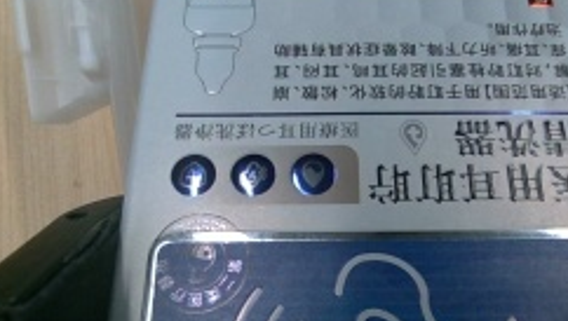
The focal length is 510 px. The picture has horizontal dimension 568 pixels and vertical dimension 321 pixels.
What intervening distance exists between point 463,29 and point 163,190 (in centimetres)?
5.8

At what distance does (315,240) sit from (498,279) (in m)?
0.028

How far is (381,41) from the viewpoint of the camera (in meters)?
0.088

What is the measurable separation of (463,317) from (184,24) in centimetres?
6.7

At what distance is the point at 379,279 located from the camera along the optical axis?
0.074 meters

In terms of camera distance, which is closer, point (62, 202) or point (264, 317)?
point (264, 317)

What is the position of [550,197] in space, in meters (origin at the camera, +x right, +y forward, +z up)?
(0.042, 0.076, -0.006)

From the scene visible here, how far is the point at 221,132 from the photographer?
0.277 ft

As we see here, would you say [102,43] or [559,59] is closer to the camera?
[559,59]

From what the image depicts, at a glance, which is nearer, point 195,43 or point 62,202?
point 195,43

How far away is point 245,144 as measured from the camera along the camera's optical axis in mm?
83

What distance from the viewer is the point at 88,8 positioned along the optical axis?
0.441 feet

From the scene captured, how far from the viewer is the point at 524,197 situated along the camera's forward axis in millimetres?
77

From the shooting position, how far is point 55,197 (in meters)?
0.224

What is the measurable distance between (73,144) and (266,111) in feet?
0.546

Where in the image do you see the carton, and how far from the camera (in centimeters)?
(367,247), 7.6 centimeters

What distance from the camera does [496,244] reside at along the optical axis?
0.074 m

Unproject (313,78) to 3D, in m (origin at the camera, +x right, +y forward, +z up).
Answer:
(0.005, 0.086, 0.014)
